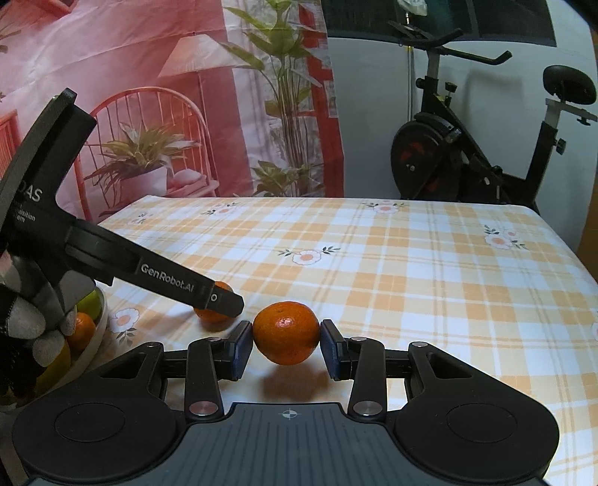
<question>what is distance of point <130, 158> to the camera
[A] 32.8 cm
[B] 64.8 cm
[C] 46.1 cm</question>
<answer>[B]</answer>
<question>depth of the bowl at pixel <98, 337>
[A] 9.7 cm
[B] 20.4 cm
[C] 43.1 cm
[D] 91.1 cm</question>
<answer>[B]</answer>
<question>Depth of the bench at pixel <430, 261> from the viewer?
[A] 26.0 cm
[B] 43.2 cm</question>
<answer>[A]</answer>
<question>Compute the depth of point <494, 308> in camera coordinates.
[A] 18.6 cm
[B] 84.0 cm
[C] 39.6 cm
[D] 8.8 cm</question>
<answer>[A]</answer>
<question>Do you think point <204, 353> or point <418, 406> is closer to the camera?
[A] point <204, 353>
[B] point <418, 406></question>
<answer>[B]</answer>
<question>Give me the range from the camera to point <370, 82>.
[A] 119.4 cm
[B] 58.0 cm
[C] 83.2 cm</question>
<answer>[A]</answer>
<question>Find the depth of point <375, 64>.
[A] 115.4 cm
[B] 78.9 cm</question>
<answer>[A]</answer>
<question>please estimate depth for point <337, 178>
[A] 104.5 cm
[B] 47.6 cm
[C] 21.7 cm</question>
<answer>[A]</answer>
